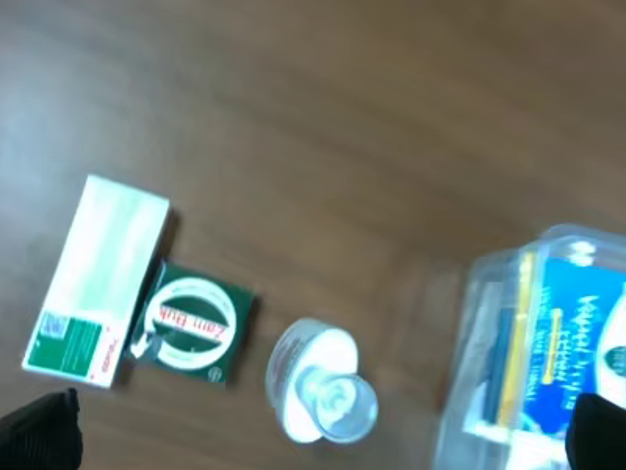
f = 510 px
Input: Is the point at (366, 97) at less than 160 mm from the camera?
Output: No.
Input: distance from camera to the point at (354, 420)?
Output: 220 mm.
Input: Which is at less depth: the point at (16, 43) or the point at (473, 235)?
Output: The point at (16, 43).
